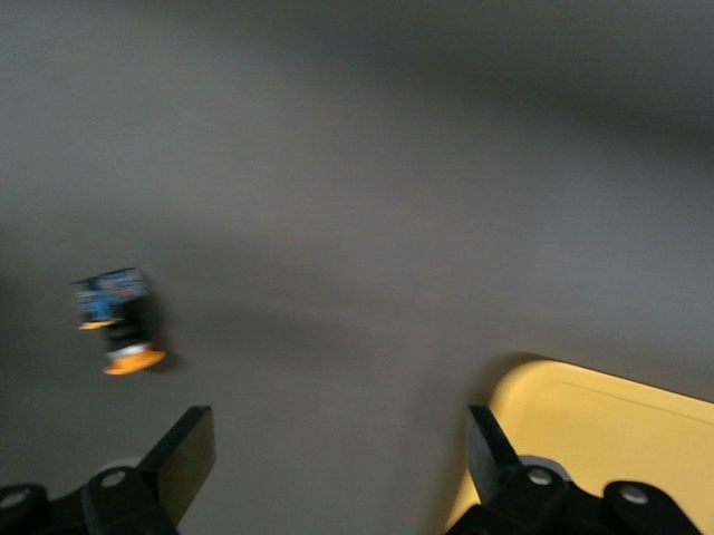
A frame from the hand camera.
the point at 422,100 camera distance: 31.1 centimeters
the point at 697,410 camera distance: 30.9 centimeters
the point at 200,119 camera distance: 32.5 centimeters
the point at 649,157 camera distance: 30.7 centimeters
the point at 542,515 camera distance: 9.0 centimeters
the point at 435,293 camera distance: 33.4 centimeters
